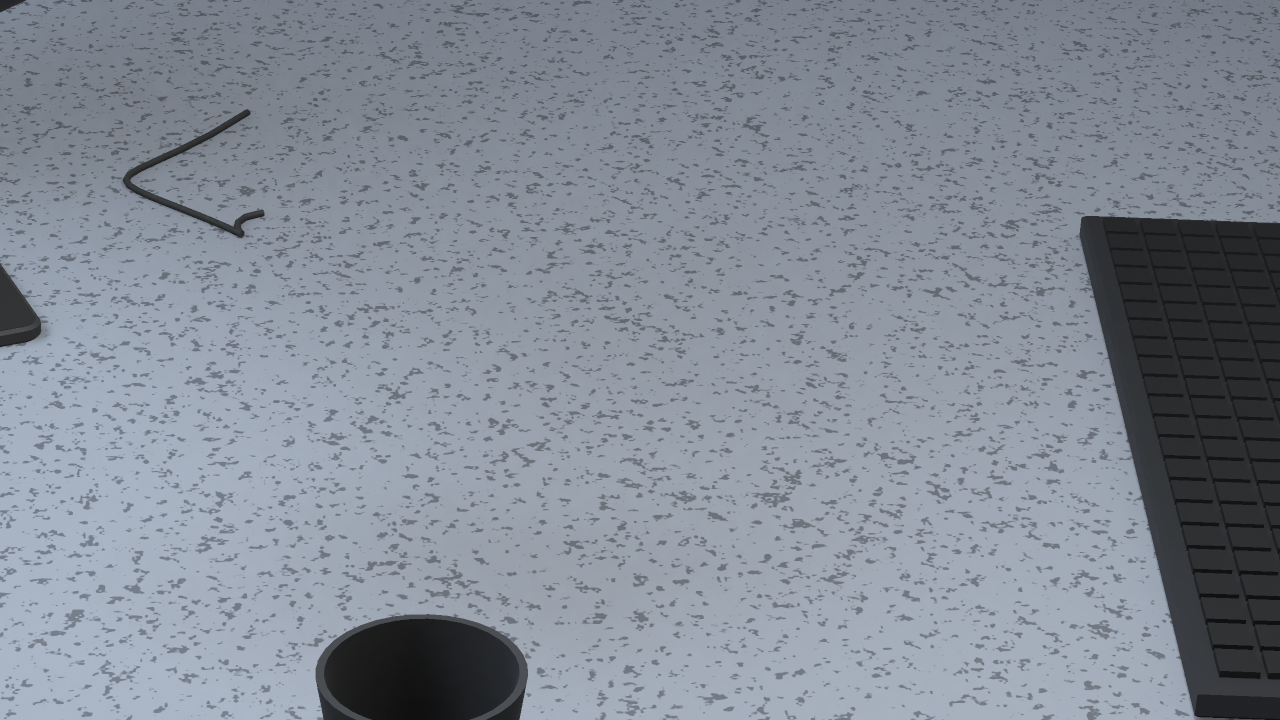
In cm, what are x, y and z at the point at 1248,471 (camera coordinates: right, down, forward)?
(26.6, 4.9, 138.0)

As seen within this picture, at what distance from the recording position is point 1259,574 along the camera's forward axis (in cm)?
130.2

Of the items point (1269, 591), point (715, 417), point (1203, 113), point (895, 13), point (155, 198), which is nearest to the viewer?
point (1269, 591)

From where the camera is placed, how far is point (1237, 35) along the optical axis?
1.872 meters

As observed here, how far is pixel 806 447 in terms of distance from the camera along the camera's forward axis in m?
1.415

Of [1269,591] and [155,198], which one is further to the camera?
[155,198]

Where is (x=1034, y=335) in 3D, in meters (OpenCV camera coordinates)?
(0.190, -0.012, 1.519)

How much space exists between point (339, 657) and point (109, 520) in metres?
0.250

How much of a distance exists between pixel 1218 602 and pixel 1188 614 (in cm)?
1.4

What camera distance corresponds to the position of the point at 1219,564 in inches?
51.36

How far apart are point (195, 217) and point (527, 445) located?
28.4cm

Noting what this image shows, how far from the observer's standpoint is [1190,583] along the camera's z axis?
1.296m

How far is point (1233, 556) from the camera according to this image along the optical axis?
1316 millimetres

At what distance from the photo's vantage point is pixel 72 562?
4.294 feet

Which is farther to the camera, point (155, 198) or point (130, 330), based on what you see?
point (155, 198)

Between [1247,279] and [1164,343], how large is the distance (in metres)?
0.087

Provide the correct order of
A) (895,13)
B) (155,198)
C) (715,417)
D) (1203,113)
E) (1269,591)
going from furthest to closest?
(895,13) → (1203,113) → (155,198) → (715,417) → (1269,591)

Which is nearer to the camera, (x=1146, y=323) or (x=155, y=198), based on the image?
(x=1146, y=323)

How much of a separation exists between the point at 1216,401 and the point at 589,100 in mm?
464

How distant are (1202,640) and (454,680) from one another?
12.31 inches

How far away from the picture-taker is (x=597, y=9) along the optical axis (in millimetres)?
1876

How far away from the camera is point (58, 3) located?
185.6 centimetres

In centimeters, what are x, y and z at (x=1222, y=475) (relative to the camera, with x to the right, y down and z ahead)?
(25.3, 5.0, 137.0)
